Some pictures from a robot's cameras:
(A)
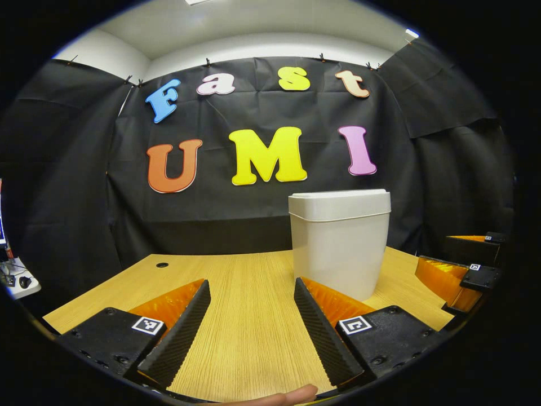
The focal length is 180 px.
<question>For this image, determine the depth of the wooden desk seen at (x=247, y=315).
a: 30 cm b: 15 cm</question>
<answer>a</answer>
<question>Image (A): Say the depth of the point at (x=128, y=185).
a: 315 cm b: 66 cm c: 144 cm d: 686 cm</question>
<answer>b</answer>
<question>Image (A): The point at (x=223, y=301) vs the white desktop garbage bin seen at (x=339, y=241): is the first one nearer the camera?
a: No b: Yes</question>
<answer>a</answer>
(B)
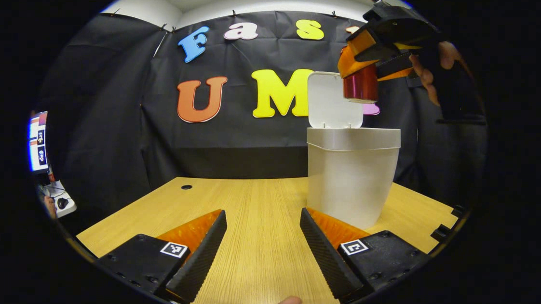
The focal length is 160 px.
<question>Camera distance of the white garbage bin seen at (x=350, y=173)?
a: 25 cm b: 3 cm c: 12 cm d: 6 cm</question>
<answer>a</answer>
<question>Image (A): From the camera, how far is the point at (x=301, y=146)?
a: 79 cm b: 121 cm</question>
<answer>a</answer>
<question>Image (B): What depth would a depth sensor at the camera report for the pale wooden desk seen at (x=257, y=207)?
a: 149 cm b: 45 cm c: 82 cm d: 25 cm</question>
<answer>b</answer>
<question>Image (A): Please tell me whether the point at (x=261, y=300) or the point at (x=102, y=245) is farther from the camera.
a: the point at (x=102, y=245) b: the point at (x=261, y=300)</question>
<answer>a</answer>
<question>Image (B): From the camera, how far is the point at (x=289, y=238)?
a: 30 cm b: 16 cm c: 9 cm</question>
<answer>a</answer>
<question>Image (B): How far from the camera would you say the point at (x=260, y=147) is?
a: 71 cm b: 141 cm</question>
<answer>a</answer>
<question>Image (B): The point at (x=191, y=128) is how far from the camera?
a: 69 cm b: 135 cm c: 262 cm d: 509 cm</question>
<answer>a</answer>
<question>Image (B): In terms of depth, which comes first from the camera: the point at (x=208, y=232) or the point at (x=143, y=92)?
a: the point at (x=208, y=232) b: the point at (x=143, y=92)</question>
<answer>a</answer>
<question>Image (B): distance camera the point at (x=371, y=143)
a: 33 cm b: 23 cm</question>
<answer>b</answer>
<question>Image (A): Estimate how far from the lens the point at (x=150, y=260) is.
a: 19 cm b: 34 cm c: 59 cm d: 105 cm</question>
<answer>c</answer>
